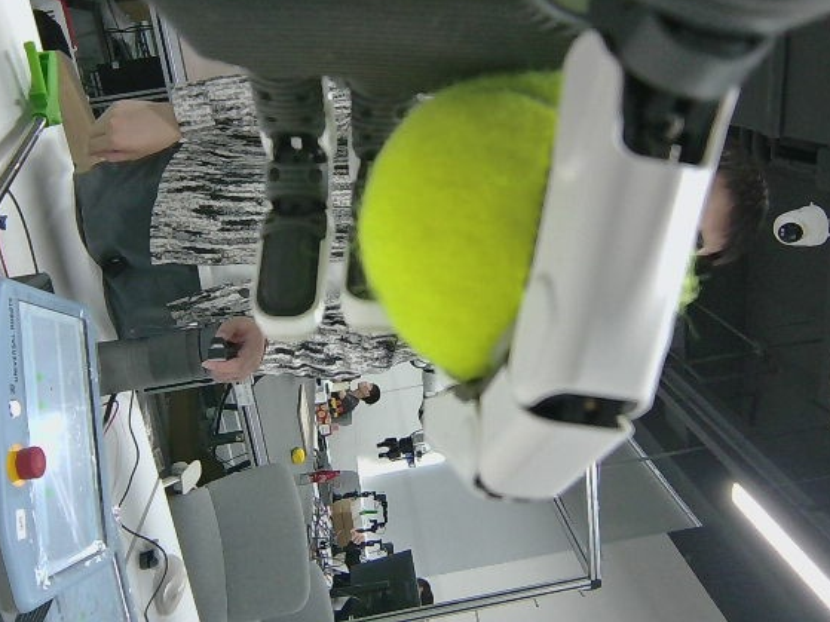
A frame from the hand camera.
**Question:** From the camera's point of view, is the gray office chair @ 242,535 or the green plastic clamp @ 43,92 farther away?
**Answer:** the gray office chair

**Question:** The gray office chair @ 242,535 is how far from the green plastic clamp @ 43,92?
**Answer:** approximately 156.4 cm

